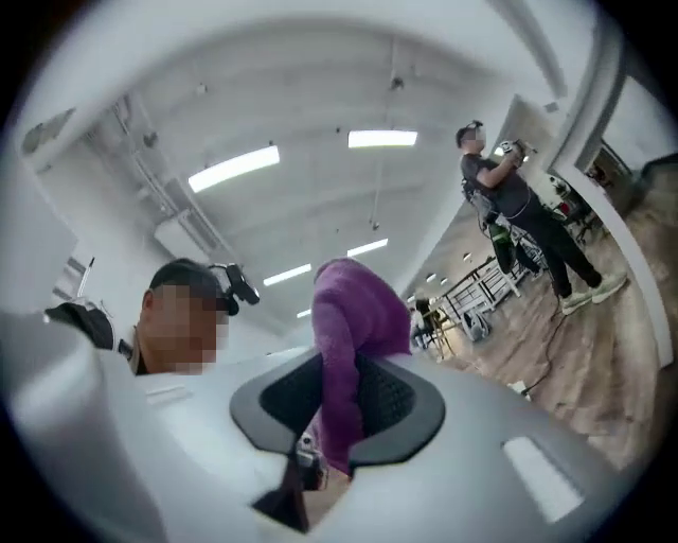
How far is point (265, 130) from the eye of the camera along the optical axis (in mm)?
1712

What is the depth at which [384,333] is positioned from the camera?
0.110 m

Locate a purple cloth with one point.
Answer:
(350, 339)

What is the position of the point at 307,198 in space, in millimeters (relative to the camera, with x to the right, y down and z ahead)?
(-703, -1330, 2984)

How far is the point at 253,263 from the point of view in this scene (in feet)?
12.478

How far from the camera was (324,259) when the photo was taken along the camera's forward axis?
16.324 feet

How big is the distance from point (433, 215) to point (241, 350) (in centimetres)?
572.1

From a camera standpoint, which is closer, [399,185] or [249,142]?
[249,142]

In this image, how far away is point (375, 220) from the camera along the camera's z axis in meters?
4.233

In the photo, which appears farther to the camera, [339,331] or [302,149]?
[302,149]

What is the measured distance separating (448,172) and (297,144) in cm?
310.8

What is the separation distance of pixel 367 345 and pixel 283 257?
14.230 ft

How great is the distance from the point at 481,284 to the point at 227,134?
530.6cm

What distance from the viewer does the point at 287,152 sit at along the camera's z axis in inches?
83.06

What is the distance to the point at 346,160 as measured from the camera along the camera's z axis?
8.560ft

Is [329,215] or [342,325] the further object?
[329,215]

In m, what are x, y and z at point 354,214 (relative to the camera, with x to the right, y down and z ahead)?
(0.271, -1.271, 3.839)

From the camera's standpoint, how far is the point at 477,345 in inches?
60.58
